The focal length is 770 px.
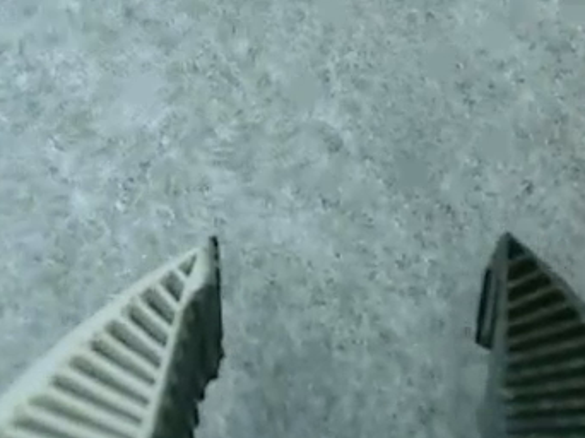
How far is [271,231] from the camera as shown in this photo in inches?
7.26

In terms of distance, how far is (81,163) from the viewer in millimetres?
181

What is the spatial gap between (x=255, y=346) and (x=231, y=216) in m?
0.031

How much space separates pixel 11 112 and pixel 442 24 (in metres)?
0.113

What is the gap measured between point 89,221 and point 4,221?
18mm

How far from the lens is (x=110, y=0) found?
19.1 cm

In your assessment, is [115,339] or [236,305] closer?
[115,339]

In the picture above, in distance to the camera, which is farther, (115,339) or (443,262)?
(443,262)

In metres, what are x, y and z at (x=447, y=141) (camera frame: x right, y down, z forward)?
(0.040, -0.020, 0.199)

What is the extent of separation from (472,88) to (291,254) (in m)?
0.068

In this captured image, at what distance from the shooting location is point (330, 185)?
19.0cm

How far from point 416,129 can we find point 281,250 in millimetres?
48

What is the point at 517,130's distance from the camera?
0.203 meters

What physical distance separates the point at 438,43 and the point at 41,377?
0.146 meters

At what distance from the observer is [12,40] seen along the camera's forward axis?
0.605ft

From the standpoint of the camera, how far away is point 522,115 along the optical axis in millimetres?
204

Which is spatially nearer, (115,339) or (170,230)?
(115,339)

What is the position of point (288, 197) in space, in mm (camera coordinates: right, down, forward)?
(-1, -5, 187)

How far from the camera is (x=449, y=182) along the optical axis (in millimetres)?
196

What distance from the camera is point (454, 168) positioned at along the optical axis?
0.197 meters

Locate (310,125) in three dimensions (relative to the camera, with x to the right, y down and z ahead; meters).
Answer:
(0.004, -0.023, 0.192)
